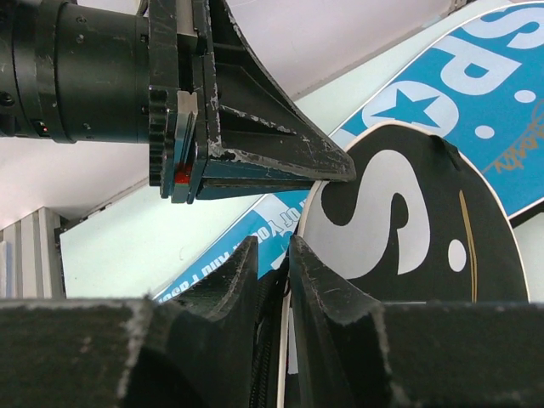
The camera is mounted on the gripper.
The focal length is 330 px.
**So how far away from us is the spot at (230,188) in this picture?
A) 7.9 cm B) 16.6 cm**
B

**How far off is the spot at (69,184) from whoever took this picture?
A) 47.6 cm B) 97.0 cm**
A

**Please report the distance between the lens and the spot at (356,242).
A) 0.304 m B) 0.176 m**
B

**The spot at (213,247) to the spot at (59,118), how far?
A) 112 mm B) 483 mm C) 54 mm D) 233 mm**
D

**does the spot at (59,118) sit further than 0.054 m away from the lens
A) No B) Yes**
B

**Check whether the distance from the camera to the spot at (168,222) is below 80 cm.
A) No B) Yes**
B

